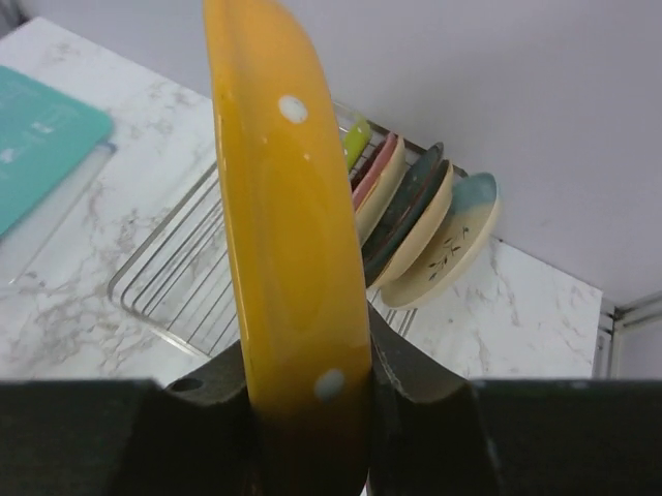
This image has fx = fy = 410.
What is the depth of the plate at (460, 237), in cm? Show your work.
Actual span ≈ 18.2 cm
Opposite edges: (403, 308), (495, 179)
Span in pixels = √((495 - 403)² + (308 - 179)²) = 158 px
Distance from the camera = focal length × actual span / span in pixels = 410 × 18.2 / 158 = 47.2 cm
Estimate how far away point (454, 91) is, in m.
0.495
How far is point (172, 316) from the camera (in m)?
0.530
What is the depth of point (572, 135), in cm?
47.5
